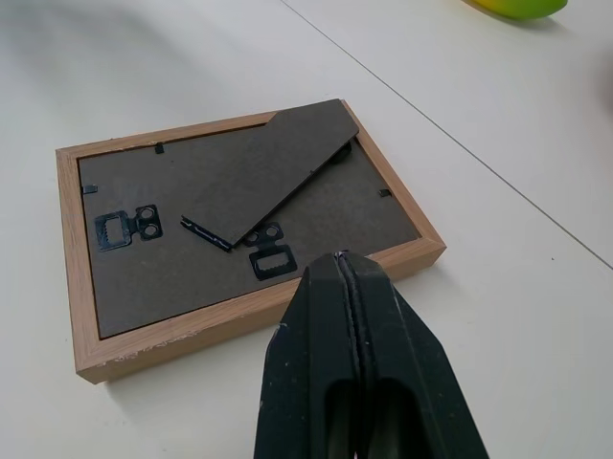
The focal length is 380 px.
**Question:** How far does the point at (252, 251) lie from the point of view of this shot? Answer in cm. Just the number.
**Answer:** 17.0

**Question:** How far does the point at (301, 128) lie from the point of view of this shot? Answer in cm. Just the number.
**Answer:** 21.7

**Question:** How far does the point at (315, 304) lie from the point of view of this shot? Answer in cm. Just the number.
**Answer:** 7.0

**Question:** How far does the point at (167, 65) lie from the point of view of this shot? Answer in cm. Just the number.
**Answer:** 27.3

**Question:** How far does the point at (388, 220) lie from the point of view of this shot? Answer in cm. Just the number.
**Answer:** 19.3

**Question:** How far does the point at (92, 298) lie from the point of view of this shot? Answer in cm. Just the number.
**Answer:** 14.6

